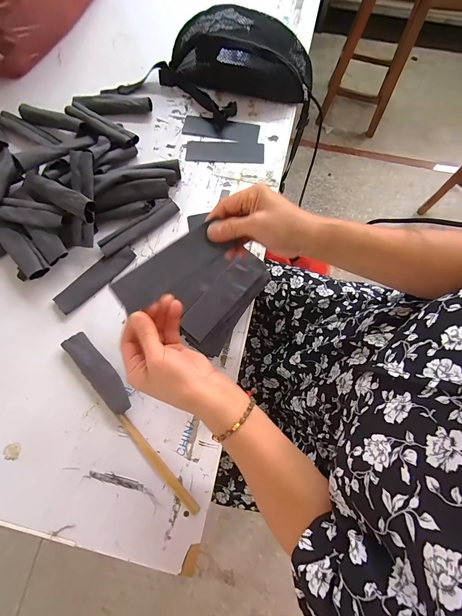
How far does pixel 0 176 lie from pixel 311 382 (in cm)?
60.6

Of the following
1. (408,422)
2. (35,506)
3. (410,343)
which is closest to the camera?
(408,422)

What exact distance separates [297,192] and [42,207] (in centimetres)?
117.5

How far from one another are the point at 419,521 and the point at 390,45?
2.244 meters

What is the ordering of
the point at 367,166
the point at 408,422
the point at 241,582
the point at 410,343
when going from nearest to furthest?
the point at 408,422 → the point at 410,343 → the point at 241,582 → the point at 367,166

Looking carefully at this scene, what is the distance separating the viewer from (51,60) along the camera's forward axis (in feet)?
2.083

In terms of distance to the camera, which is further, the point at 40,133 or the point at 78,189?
the point at 40,133

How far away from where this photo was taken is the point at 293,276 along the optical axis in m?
0.594

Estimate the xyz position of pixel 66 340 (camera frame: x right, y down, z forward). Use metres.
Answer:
(-0.258, 0.051, 0.475)

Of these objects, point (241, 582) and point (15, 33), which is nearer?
point (15, 33)

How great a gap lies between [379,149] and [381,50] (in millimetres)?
614

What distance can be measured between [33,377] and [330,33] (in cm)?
210.9

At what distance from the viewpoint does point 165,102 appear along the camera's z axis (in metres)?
0.614

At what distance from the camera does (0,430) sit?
1.495ft

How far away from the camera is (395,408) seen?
249mm

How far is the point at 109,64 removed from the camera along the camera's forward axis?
64.5cm

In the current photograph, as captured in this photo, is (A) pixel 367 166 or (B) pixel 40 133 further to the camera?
(A) pixel 367 166

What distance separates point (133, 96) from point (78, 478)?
0.692 m

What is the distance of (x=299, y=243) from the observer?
1.115 ft

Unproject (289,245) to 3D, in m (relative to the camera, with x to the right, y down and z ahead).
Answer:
(0.067, -0.071, 0.343)

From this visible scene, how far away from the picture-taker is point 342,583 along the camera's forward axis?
22.4cm

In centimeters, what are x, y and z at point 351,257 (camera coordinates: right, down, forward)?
(13.9, -5.8, 34.7)

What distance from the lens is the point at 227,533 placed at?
1083 millimetres
